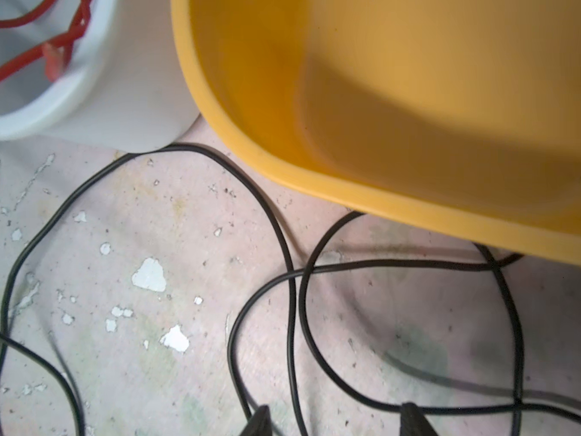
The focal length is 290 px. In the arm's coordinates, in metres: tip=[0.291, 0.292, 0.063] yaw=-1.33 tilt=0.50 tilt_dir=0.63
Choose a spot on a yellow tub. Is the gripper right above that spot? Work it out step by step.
Yellow tub: at (516, 117)
Spot straight below the gripper: (349, 363)
Offset right in the image ≈ 0.071 m
Offset up in the image ≈ 0.103 m
Image right, in the arm's axes = (cos(yaw), sin(yaw)) = (cos(-1.33), sin(-1.33)) = (0.238, -0.971)
Image up, in the arm's axes = (-sin(yaw), cos(yaw)) = (0.971, 0.238)
Move = offset right × image right + offset up × image up = 0.071 × (0.238, -0.971) + 0.103 × (0.971, 0.238) = (0.117, -0.044) m
Goal = tip + move = (0.291, 0.292) + (0.117, -0.044) = (0.408, 0.248) m
Length of the move = √(0.117² + (-0.044)²) = 0.125 m
Lined up (within 0.02 m)? 0.125 ≥ 0.02, so no
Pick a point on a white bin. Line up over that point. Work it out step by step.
White bin: at (118, 103)
Spot straight below the gripper: (349, 363)
Offset right in the image ≈ -0.078 m
Offset up in the image ≈ 0.103 m
Image right, in the arm's axes = (cos(yaw), sin(yaw)) = (cos(-1.33), sin(-1.33)) = (0.238, -0.971)
Image up, in the arm's axes = (-sin(yaw), cos(yaw)) = (0.971, 0.238)
Move = offset right × image right + offset up × image up = -0.078 × (0.238, -0.971) + 0.103 × (0.971, 0.238) = (0.081, 0.100) m
Goal = tip + move = (0.291, 0.292) + (0.081, 0.100) = (0.372, 0.392) m
Length of the move = √(0.081² + 0.100²) = 0.129 m
Lined up to begin with (within 0.02 m)? 0.129 ≥ 0.02, so no
